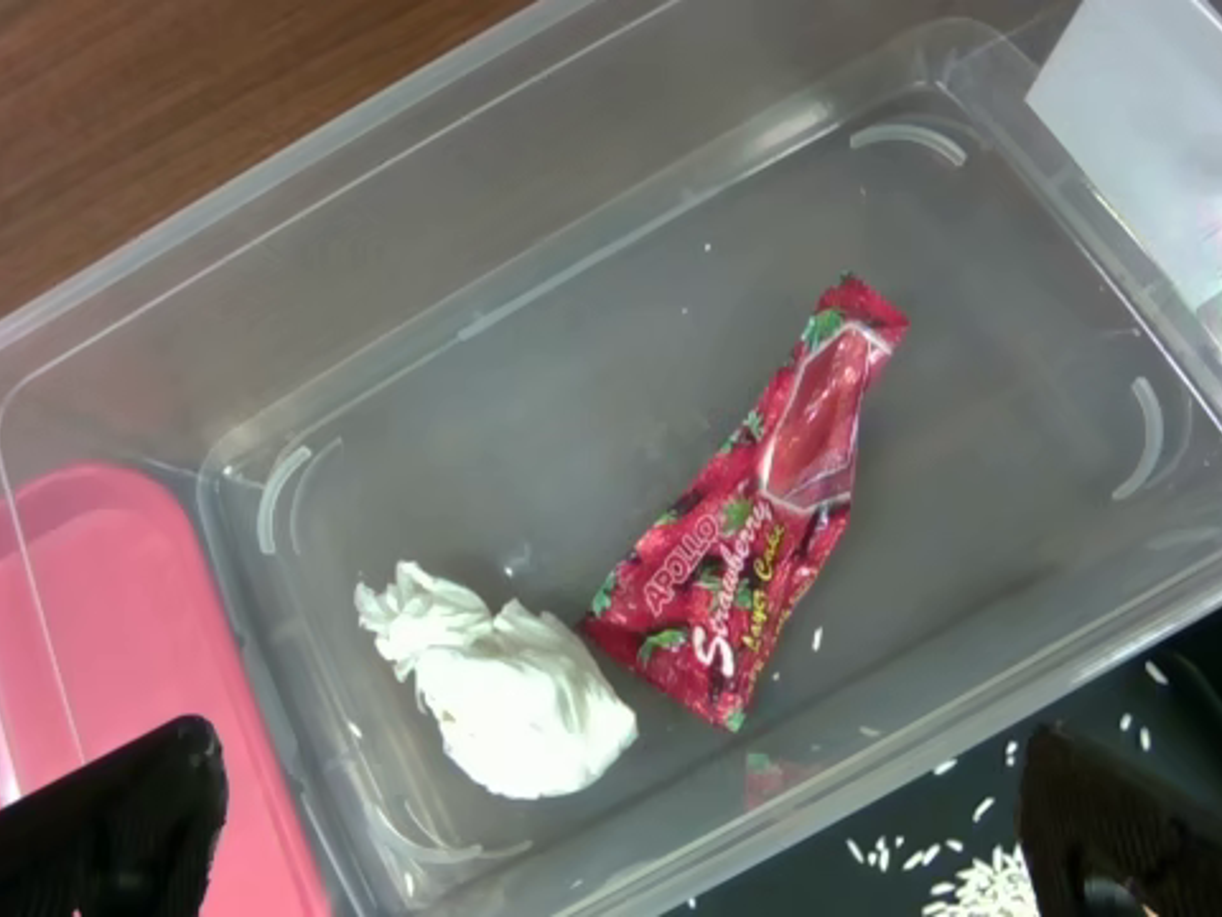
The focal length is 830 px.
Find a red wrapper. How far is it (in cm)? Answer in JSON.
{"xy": [696, 599], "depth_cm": 24.2}
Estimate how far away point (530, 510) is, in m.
0.27
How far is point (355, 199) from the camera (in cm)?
21.5
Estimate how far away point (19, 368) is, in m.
0.21
